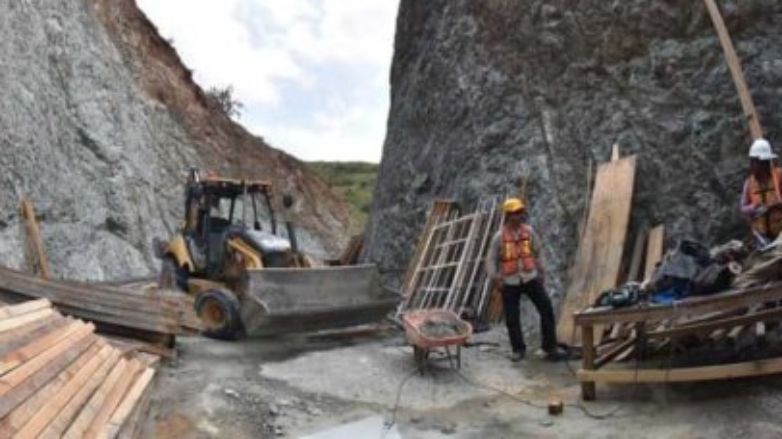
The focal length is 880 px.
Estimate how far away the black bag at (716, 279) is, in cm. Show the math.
Endpoints: (693, 294), (729, 265)
True size ≈ 36.4 cm
Apparent size = √((729 − 693)² + (294 − 265)²) = 46 px
Distance from the camera = focal length × true size ÷ apparent size = 880 × 36.4 ÷ 46 = 696.3 cm
